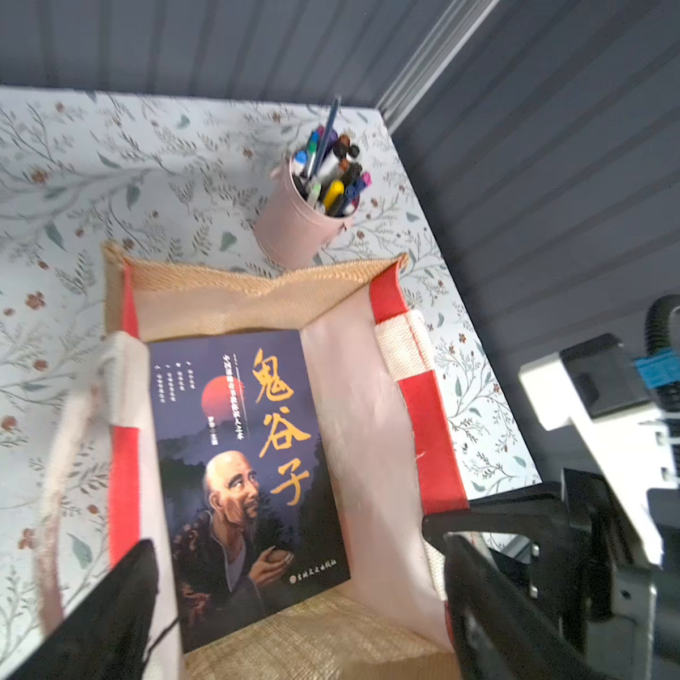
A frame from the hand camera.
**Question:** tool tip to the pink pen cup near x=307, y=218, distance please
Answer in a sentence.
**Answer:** From the end effector fingertips to the pink pen cup near x=307, y=218 it is 0.374 m.

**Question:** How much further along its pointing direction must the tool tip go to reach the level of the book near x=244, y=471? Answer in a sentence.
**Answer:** The gripper's remaining advance to be level with the book near x=244, y=471 is 0.161 m.

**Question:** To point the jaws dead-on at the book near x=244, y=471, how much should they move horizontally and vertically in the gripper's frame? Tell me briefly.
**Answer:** Shift 0.042 m to the left and 0.134 m down.

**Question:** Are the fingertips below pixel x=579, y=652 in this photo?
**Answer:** No.

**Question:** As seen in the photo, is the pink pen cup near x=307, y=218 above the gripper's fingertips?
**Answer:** Yes.

